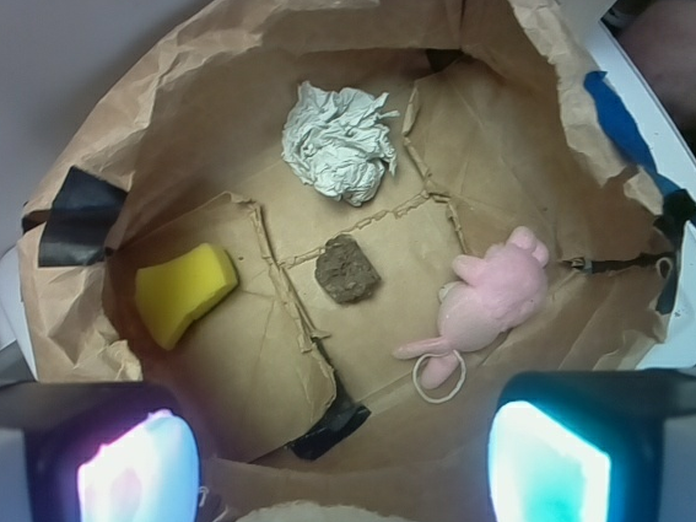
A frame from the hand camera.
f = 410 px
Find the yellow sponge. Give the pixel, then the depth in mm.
(183, 292), 214 mm
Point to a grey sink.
I can't answer that: there isn't a grey sink in the photo.
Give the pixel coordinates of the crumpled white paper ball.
(340, 140)
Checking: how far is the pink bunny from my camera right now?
207 mm
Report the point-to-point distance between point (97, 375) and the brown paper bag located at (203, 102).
145 mm
